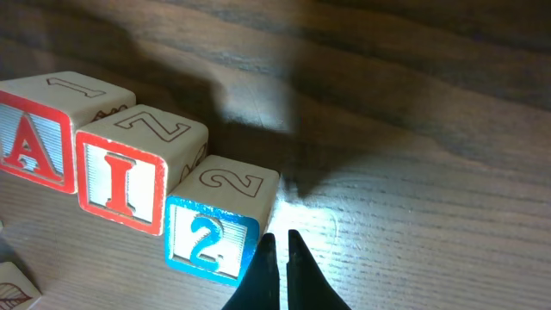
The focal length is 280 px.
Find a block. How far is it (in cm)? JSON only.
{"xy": [52, 102], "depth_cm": 8.1}
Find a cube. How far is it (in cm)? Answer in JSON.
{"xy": [142, 146], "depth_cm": 7.9}
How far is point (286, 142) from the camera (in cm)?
10.0
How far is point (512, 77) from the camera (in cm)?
7.9
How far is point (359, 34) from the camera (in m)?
0.08
